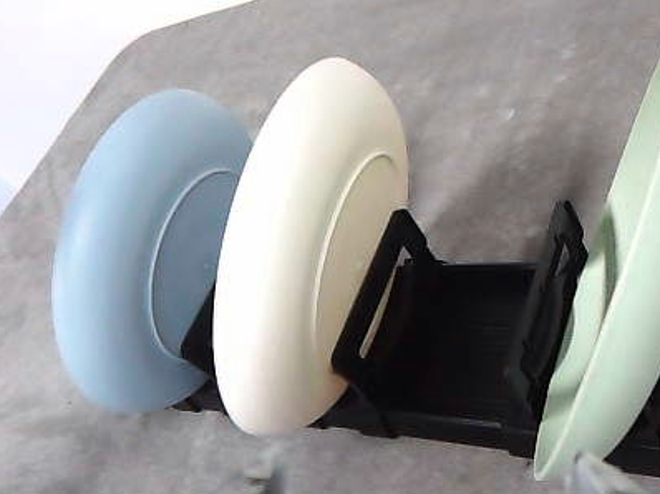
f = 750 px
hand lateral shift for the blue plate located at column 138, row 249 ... Left by 152mm.
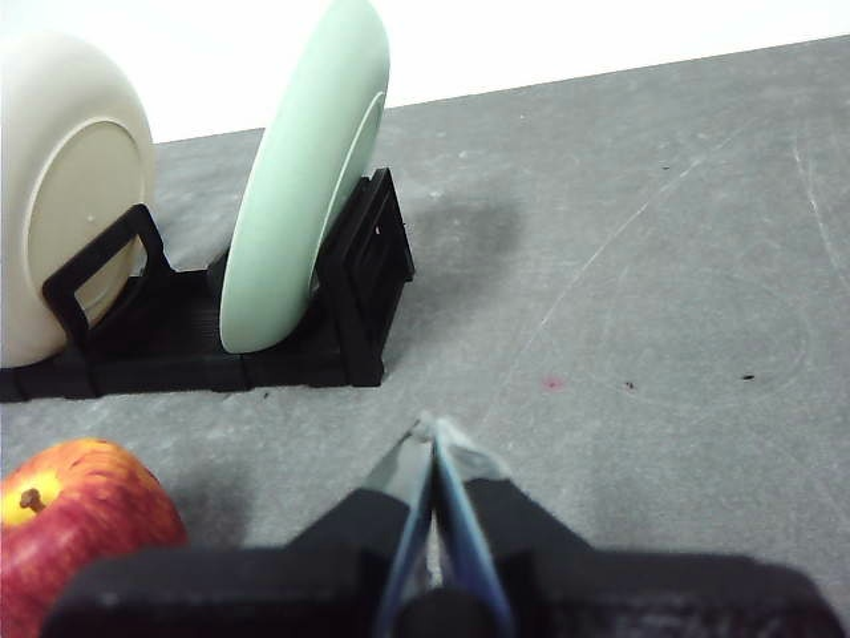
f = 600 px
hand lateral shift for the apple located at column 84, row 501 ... Left by 121mm.
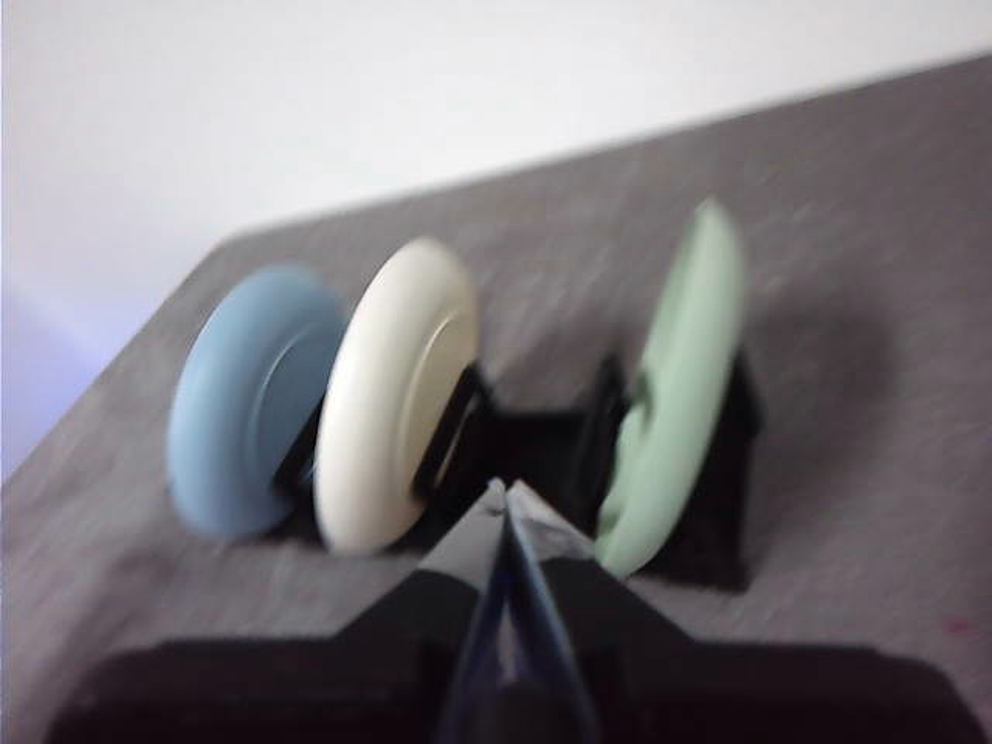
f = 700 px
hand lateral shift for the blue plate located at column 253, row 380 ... Left by 158mm.
